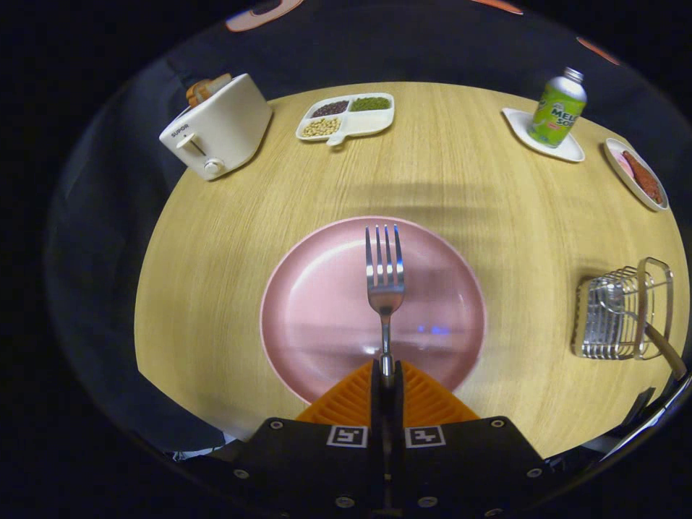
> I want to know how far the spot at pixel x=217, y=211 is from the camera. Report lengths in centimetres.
Its depth is about 33.4 centimetres.
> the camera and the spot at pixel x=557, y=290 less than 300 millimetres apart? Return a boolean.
True
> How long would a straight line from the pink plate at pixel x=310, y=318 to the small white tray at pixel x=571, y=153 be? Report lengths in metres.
Roughly 0.490 metres in a straight line.
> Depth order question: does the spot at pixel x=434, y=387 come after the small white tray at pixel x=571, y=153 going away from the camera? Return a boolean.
False
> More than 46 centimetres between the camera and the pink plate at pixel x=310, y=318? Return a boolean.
False
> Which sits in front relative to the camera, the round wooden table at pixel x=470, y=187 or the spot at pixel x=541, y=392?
The spot at pixel x=541, y=392 sits closer.
